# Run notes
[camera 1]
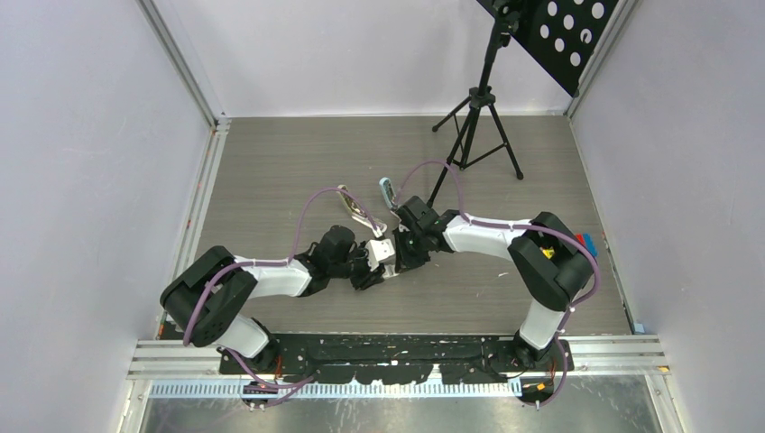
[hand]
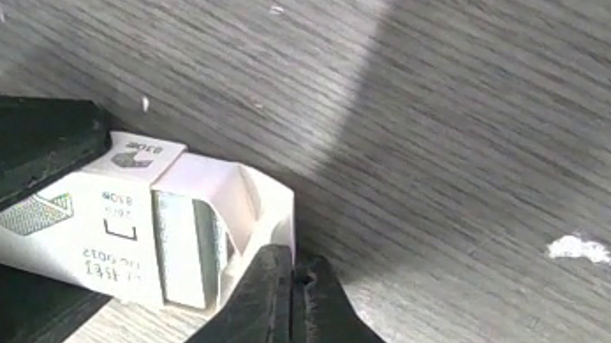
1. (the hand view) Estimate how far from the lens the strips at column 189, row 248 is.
14.3 cm or so.
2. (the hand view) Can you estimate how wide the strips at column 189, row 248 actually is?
I'd say 1.3 cm.
